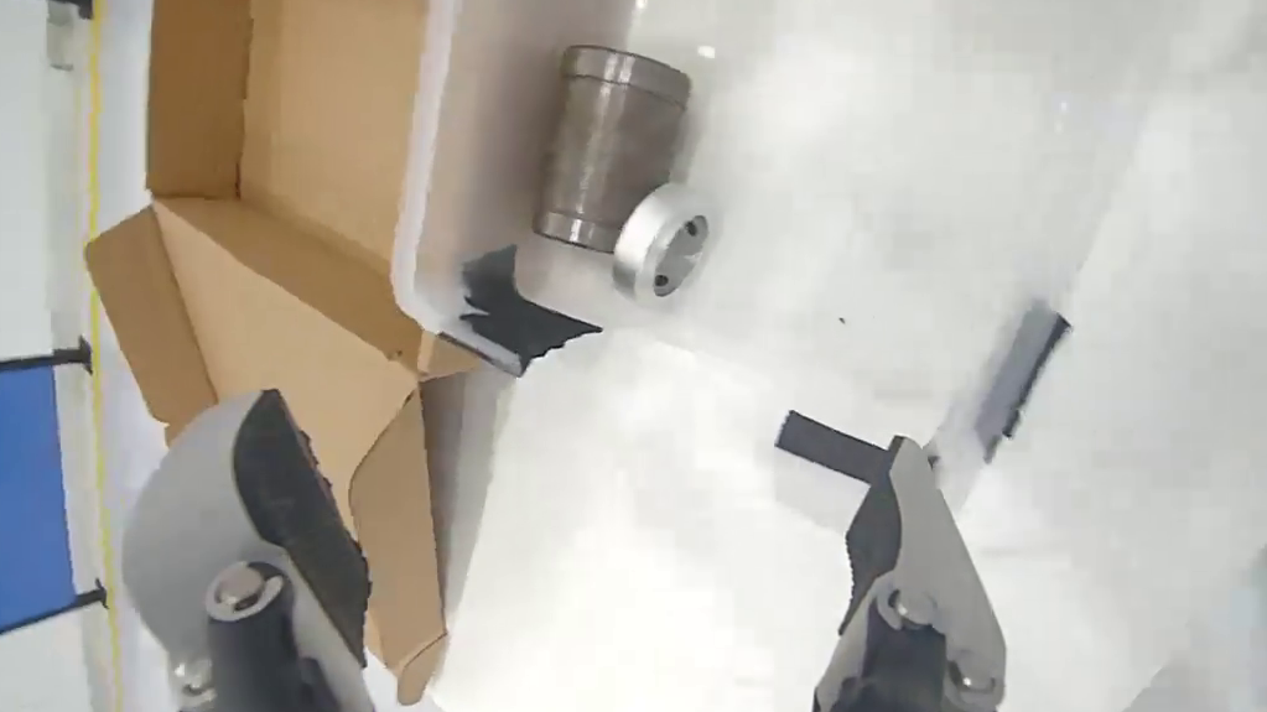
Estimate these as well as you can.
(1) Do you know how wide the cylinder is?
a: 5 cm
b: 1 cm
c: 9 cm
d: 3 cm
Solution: a
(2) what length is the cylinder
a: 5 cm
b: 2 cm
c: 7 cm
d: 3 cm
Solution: c
